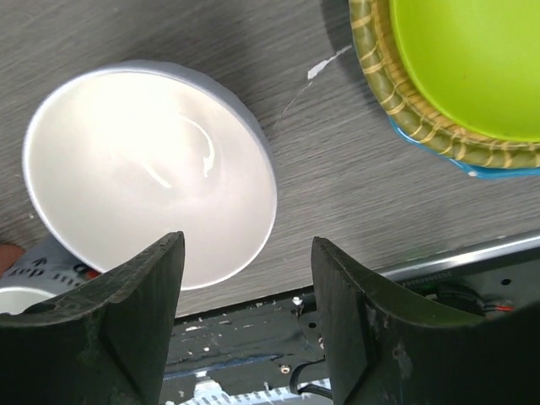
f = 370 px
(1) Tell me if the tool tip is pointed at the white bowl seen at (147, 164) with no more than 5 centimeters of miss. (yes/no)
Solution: No.
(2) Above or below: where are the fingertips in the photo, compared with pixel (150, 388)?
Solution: The fingertips appear above pixel (150, 388) in the photo.
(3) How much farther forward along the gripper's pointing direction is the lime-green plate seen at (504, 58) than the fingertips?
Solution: 7.6 centimeters ahead.
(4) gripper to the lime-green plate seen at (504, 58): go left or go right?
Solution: Right, no doubt.
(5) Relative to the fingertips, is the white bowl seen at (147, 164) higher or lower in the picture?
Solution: In the picture, the white bowl seen at (147, 164) appears higher than the fingertips.
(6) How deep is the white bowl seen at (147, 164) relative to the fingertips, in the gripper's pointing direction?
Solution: It's 7.4 centimeters.
